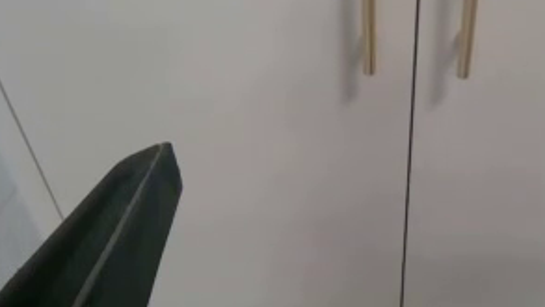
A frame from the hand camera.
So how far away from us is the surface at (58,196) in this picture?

0.598 m

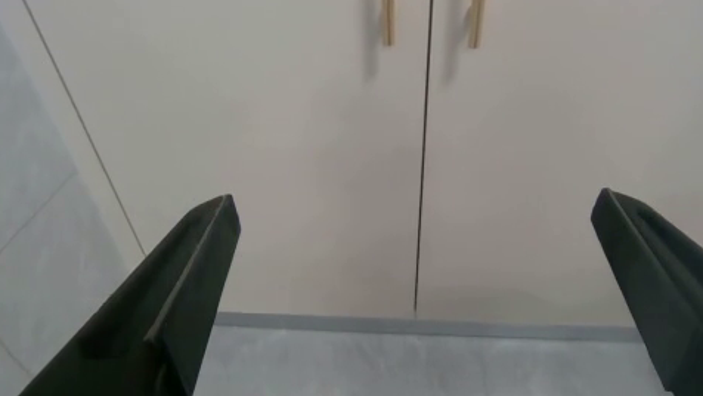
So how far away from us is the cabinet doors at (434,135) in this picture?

0.453 m

